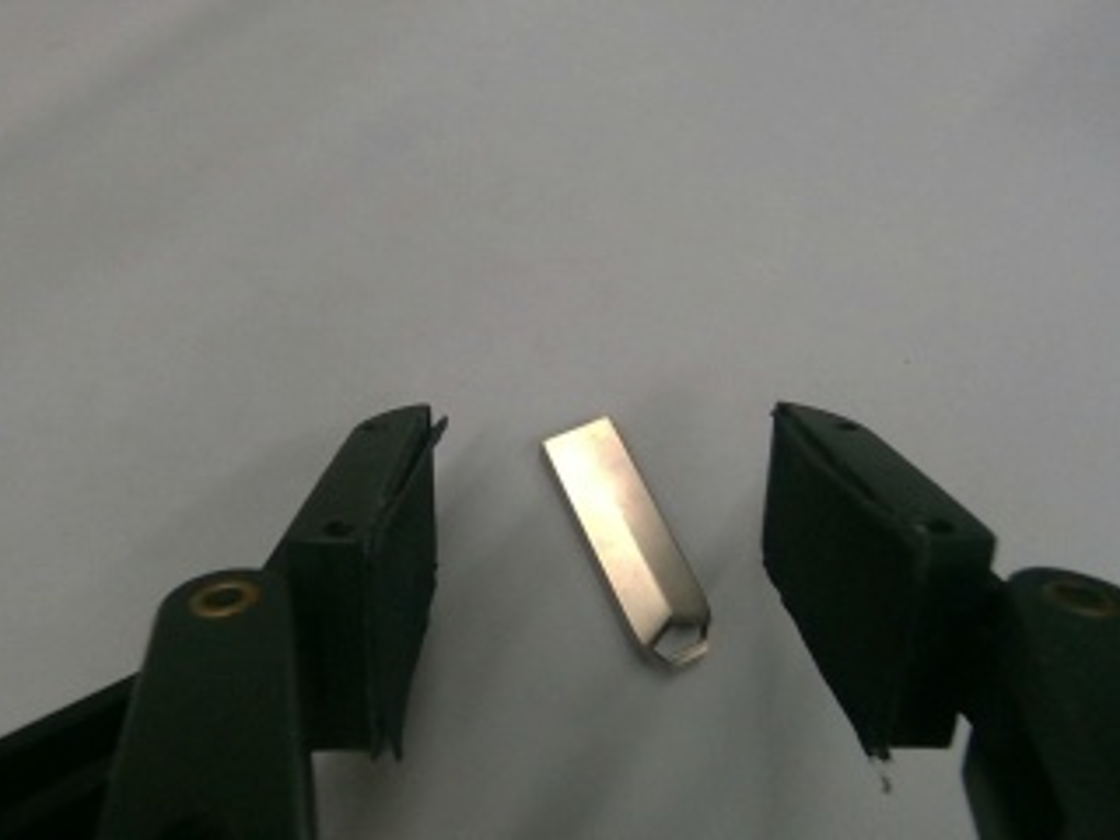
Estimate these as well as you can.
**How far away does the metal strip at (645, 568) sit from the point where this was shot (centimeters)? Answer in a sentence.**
The metal strip at (645, 568) is at a depth of 11.4 cm.

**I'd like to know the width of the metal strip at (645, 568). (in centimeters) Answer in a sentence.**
The metal strip at (645, 568) is roughly 1.2 cm across.

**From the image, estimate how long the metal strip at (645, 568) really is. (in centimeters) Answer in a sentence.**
The length of the metal strip at (645, 568) is about 3.9 cm.

